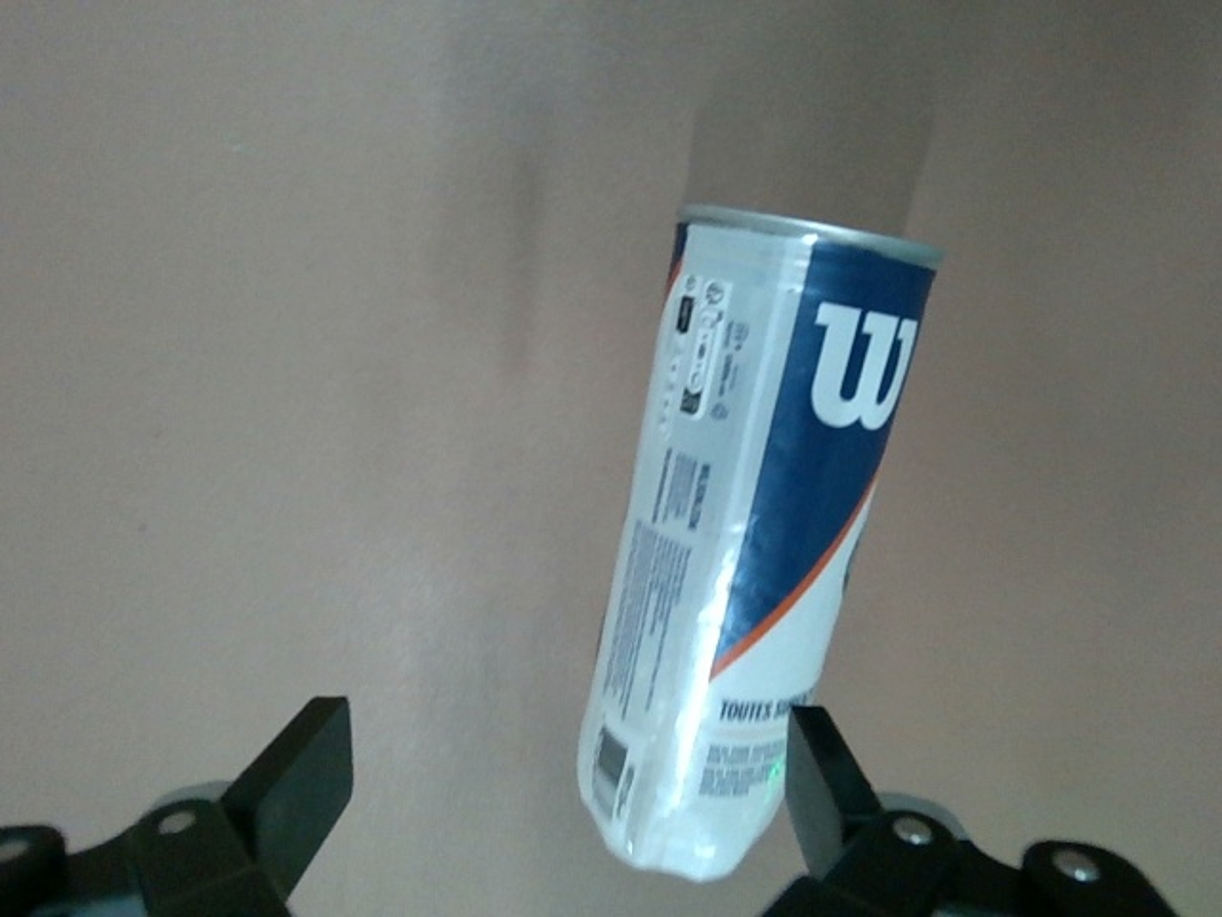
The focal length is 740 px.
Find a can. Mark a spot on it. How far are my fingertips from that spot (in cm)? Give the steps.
Where the fingertips would meet: pixel (570, 746), depth ≈ 16.4 cm
Can: pixel (791, 316), depth ≈ 18.7 cm
Forward = object depth − fingertip depth = 18.7 − 16.4 = 2.3 cm
Right of the fingertips ≈ 5.4 cm
Down from the fingertips ≈ -10.0 cm
Straight-line distance = √(forward² + right² + down²) = √(2.3² + 5.4² + (-10.0)²) = 11.6 cm
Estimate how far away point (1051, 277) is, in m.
0.259
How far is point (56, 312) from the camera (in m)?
0.242
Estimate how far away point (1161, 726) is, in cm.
32.4
